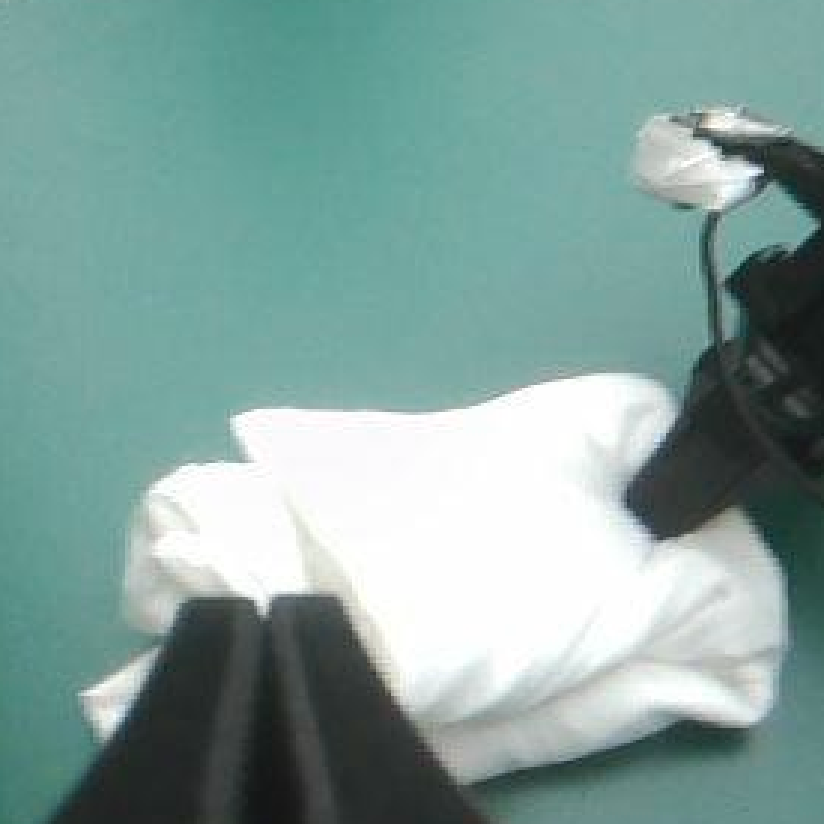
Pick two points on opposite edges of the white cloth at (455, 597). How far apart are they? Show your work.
Real span ≈ 12.8 cm
Edge pixels: (436, 413), (474, 779)
Span in pixels = √((474 - 436)² + (779 - 413)²) = 368 px
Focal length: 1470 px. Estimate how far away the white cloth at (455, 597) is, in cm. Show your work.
Depth = focal length × real span / span in pixels = 1470 × 12.8 / 368 = 51.1 cm
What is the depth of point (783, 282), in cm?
46.0
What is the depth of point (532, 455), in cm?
52.1
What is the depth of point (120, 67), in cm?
69.9
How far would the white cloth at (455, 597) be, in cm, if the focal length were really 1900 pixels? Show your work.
Depth = focal length × real span / span in pixels = 1900 × 12.8 / 368 = 66.1 cm
